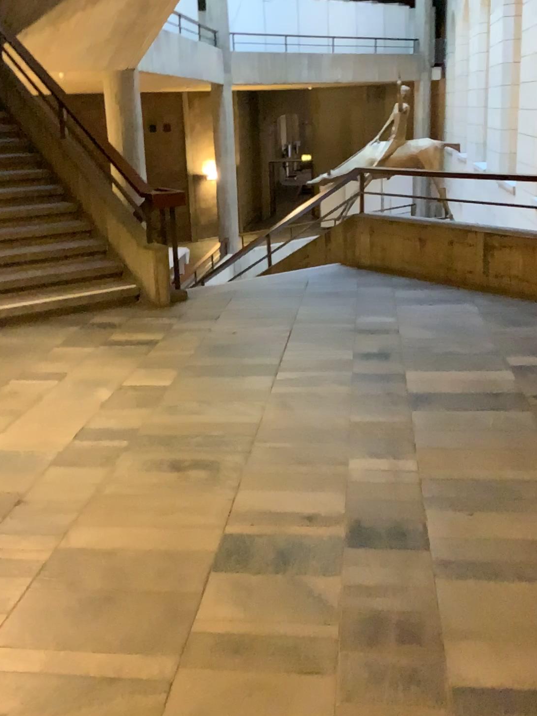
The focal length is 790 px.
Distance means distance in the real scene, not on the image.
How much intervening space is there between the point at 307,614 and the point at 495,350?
2.86m

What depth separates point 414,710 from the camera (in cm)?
211

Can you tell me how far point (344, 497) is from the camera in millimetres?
3215

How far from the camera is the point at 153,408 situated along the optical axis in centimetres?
421

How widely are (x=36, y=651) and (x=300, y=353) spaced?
9.51 ft

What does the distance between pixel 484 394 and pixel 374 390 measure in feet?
1.91

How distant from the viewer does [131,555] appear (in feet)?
9.40

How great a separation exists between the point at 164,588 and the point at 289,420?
1479 millimetres

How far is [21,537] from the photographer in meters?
3.01

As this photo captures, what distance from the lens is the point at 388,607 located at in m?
2.52

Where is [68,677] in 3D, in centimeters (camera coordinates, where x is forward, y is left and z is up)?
(229, 56, -90)

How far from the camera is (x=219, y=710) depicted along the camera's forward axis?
7.02ft

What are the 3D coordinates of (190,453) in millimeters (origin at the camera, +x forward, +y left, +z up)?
(3678, 362, -439)

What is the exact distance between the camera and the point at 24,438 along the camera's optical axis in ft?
12.8

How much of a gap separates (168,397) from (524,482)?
196 centimetres

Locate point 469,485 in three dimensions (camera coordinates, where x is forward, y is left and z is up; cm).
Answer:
(325, -82, -52)

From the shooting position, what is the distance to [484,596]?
256 centimetres
